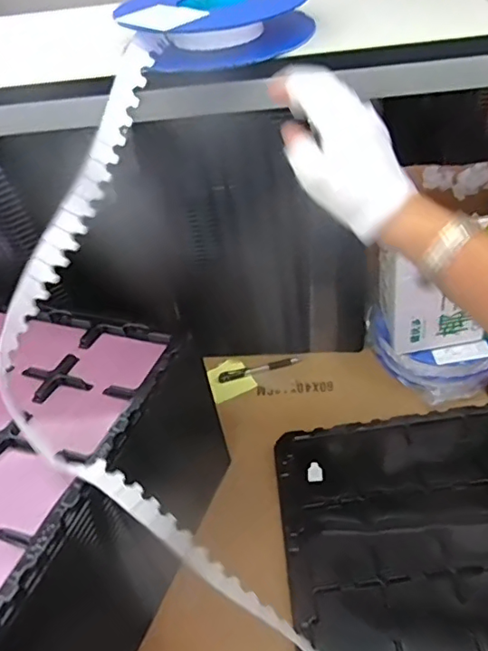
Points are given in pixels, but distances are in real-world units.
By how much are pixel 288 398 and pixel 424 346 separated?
0.732 feet

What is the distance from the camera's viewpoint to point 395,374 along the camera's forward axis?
845 mm

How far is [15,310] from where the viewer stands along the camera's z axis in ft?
1.85

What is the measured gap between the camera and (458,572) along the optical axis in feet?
1.92

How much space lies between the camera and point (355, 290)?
2.714 ft

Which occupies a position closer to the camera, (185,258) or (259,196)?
(259,196)

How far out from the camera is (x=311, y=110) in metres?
0.42

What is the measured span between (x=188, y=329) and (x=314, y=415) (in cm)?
24.8

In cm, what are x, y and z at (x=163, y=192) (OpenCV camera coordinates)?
(-10.5, -17.5, 74.0)

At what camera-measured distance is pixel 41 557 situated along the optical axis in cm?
43.6

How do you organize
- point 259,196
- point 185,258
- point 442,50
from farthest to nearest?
point 185,258 > point 259,196 > point 442,50

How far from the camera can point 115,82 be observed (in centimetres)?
57.5

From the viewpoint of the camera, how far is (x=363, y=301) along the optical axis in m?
0.84

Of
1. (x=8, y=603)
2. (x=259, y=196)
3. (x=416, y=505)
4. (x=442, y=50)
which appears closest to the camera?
(x=8, y=603)

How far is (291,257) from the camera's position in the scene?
2.620ft

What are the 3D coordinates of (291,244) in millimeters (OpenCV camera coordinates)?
(69, -115, 779)

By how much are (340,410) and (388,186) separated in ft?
1.53

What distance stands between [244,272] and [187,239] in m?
0.10

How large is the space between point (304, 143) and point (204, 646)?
20.49 inches

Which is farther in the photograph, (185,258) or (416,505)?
(185,258)

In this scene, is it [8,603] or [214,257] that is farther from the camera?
[214,257]

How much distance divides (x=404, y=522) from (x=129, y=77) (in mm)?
583

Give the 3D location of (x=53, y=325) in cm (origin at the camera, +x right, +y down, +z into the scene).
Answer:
(-22.6, 0.1, 66.6)
